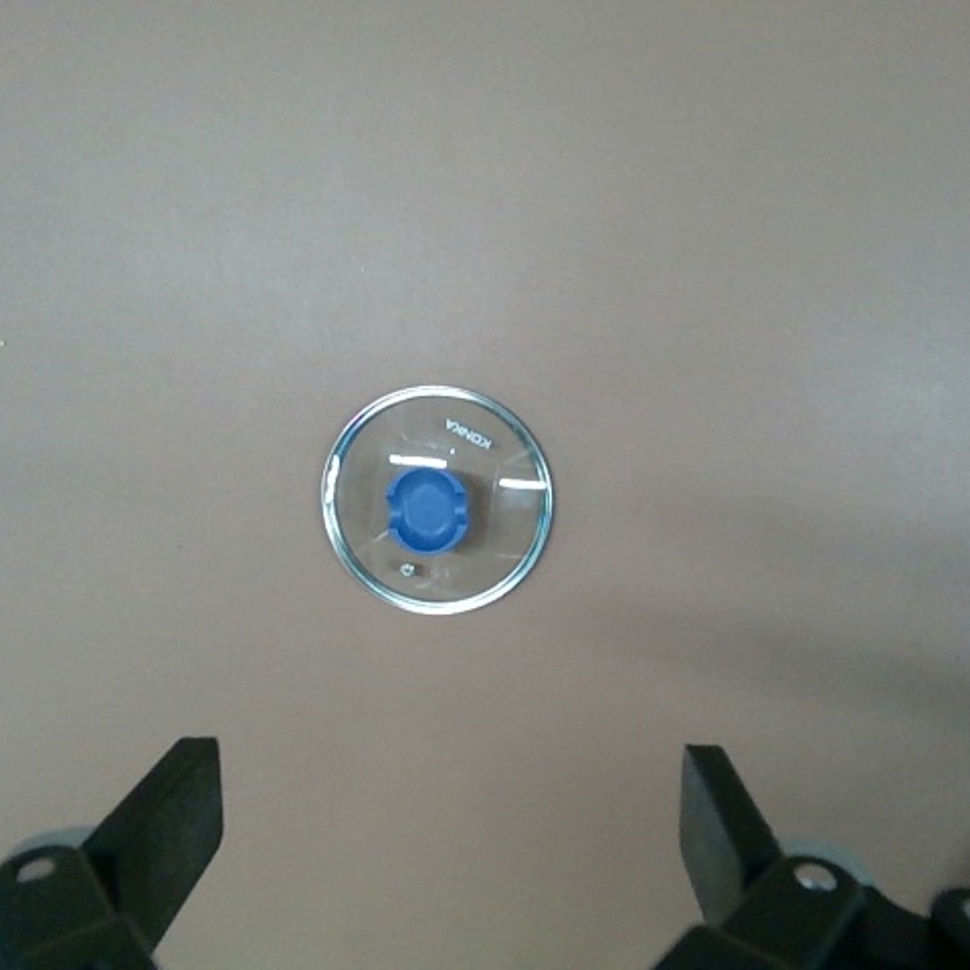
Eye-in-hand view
Estimate how far the lid at column 439, row 502 sits to the left or right of the gripper tips. Reply in plain English.
In the left-right direction, the lid at column 439, row 502 is displaced from the claw by 33 millimeters to the left.
In image space from the wrist cam, does the gripper go up or down toward the lid at column 439, row 502? Reply in plain English.
For the jaws to point directly at the lid at column 439, row 502, the camera frame direction is up.
